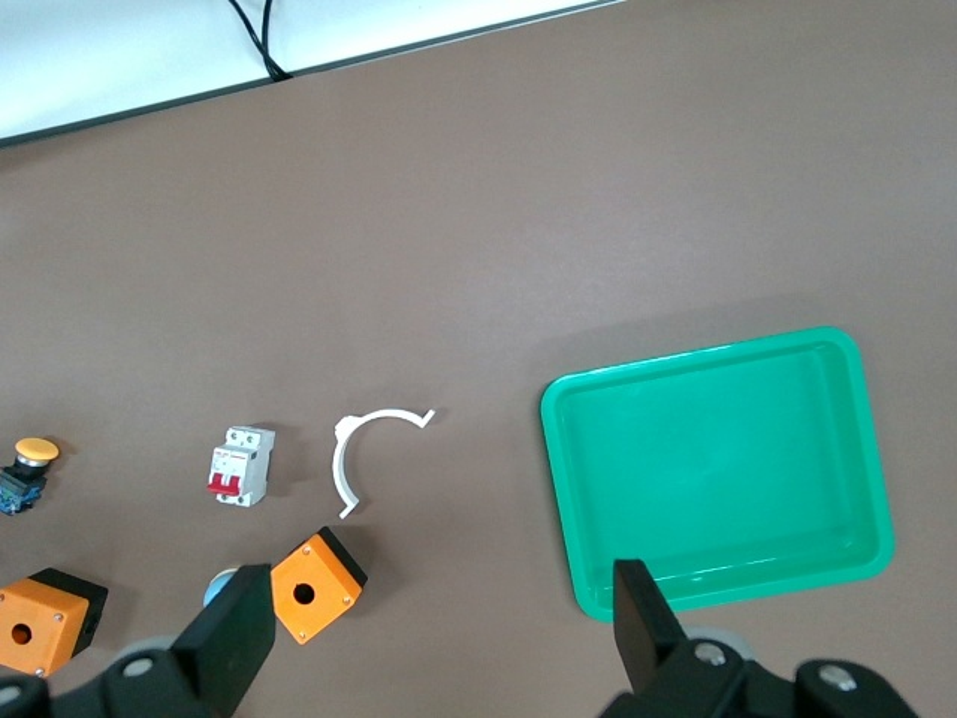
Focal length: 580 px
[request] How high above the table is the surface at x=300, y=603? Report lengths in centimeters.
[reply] 5.9 cm.
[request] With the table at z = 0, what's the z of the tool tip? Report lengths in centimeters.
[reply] 46.8 cm.
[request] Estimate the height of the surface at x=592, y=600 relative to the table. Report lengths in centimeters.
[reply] 2.8 cm.
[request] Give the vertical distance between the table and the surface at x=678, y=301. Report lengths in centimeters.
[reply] 0.0 cm.
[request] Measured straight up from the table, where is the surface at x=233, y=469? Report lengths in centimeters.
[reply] 5.6 cm.
